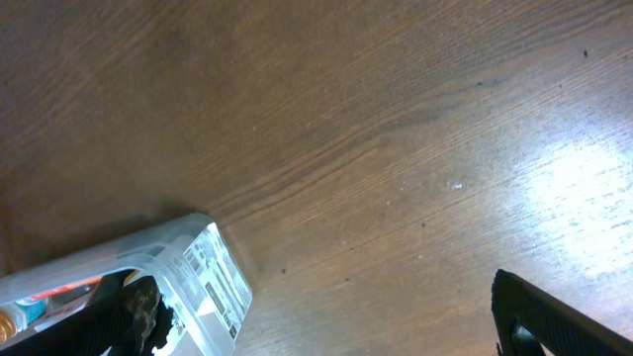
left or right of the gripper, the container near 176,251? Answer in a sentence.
It's left for the container near 176,251.

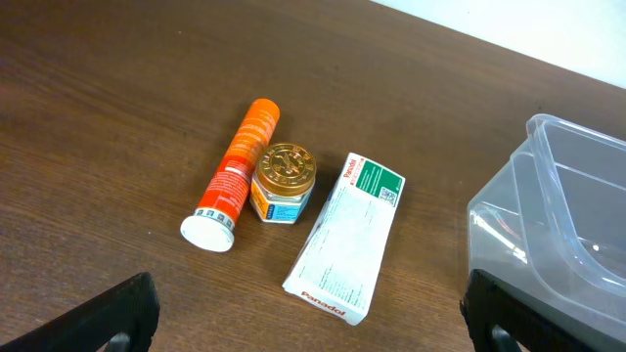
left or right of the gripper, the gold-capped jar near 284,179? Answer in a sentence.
It's left for the gold-capped jar near 284,179.

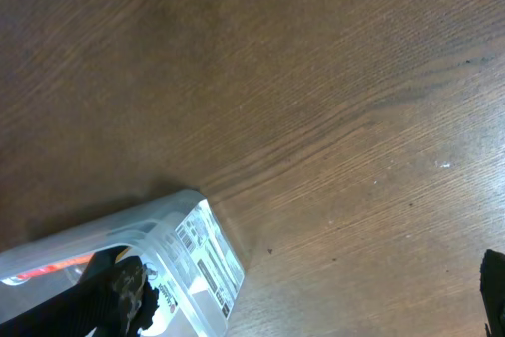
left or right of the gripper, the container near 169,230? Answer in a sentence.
It's left for the container near 169,230.

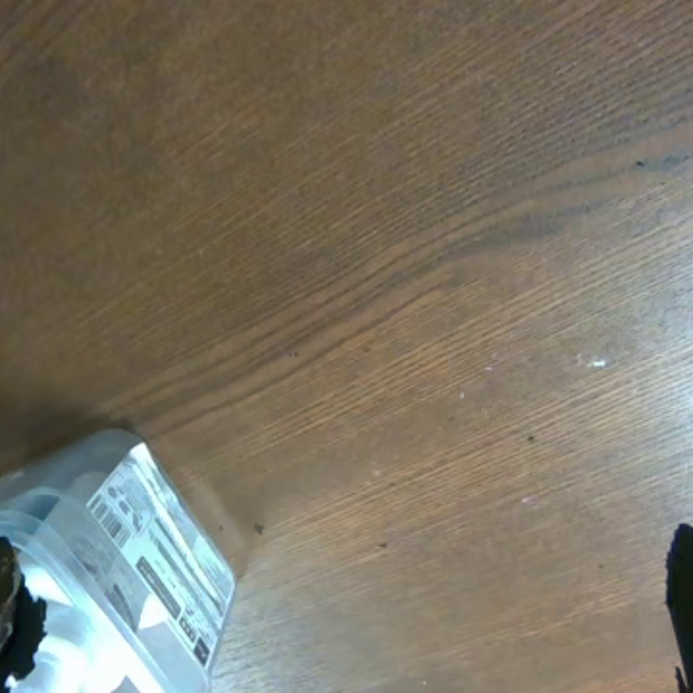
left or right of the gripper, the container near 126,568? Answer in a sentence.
It's left for the container near 126,568.

